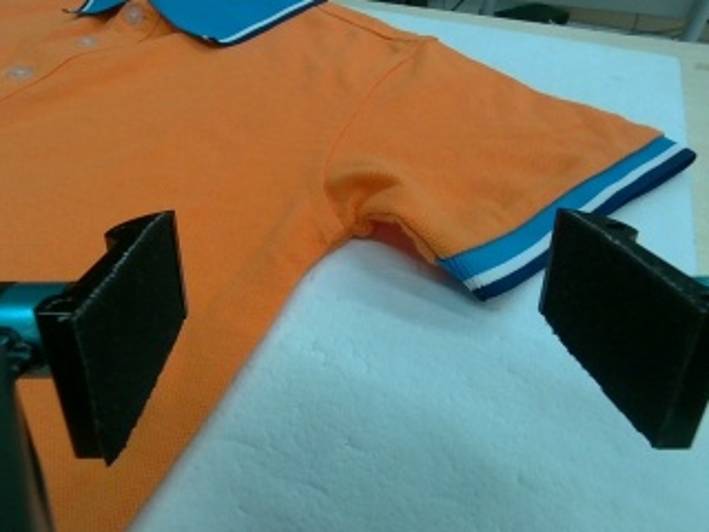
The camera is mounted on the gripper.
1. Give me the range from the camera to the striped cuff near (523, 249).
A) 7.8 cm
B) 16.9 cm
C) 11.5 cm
B
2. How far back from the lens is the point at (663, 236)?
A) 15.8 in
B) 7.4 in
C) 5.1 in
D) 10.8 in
B
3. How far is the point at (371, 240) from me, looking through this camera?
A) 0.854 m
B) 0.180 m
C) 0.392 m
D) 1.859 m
B
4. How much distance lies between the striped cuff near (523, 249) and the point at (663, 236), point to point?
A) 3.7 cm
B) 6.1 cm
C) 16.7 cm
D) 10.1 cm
B
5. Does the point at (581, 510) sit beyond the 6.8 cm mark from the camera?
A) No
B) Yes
B
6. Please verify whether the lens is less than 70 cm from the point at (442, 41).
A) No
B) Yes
B
